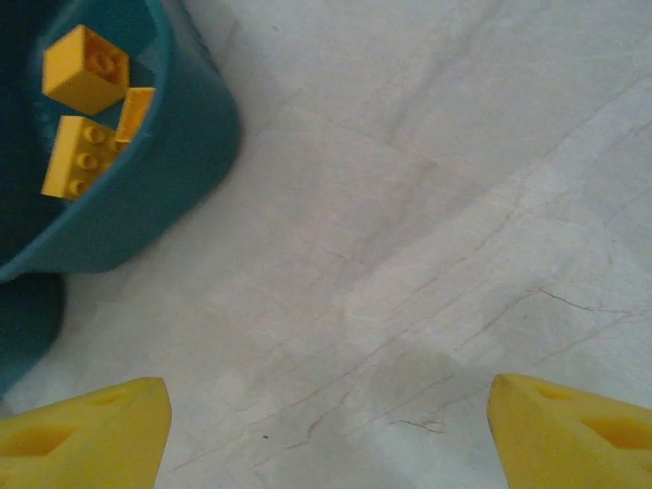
Lining up with the yellow brick at (85, 68) — what's the left/right and up/down move for the gripper? Along its own axes, the gripper should go toward the yellow brick at (85, 68) by 0.140 metres to the left and 0.063 metres up.
How much does the wrist need to advance for the fingertips to be even with the yellow brick at (85, 68)? Projected onto the approach axis, the distance from the fingertips to the yellow brick at (85, 68) comes to 0.185 metres.
